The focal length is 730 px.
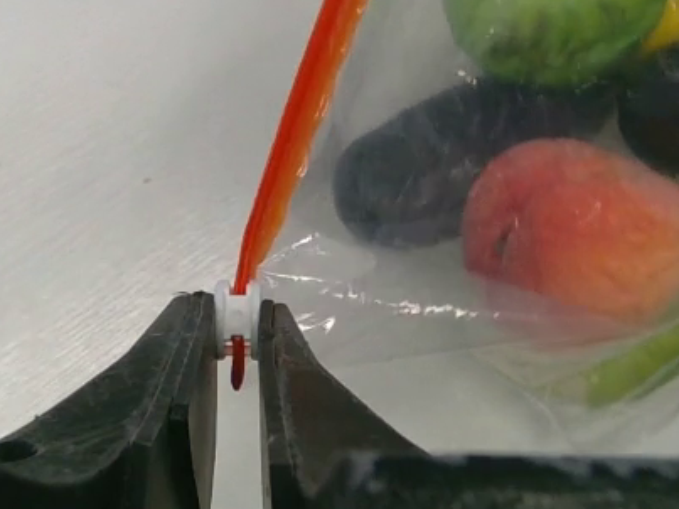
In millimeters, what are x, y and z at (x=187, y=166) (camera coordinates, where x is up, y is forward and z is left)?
(41, 335, 71)

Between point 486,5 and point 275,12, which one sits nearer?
point 486,5

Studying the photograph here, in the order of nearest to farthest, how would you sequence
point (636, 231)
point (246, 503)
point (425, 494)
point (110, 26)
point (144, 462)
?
point (425, 494)
point (144, 462)
point (636, 231)
point (246, 503)
point (110, 26)

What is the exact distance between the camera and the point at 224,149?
1.111 feet

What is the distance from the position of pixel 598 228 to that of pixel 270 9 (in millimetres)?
202

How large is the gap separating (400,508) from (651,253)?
211mm

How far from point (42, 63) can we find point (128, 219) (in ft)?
0.287

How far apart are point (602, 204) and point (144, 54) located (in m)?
0.221

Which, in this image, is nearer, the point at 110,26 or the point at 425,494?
the point at 425,494

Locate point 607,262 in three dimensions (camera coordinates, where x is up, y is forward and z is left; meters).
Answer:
(-0.002, 0.226, -0.078)

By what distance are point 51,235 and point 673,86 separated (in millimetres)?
254

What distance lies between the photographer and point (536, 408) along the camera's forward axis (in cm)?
34.1

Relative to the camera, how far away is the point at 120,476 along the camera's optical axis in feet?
0.211

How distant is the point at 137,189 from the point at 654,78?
21.4 centimetres

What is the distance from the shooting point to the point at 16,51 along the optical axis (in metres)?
0.331

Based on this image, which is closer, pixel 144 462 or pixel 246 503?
pixel 144 462

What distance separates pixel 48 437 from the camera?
0.077 metres

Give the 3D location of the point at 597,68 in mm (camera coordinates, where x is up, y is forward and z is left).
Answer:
(62, 251, -85)

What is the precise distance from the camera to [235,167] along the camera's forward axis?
0.338 metres

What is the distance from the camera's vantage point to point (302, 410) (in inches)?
3.52

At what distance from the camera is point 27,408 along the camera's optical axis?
309 millimetres

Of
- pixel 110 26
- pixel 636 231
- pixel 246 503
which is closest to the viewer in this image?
pixel 636 231

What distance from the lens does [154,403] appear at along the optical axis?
0.297 feet
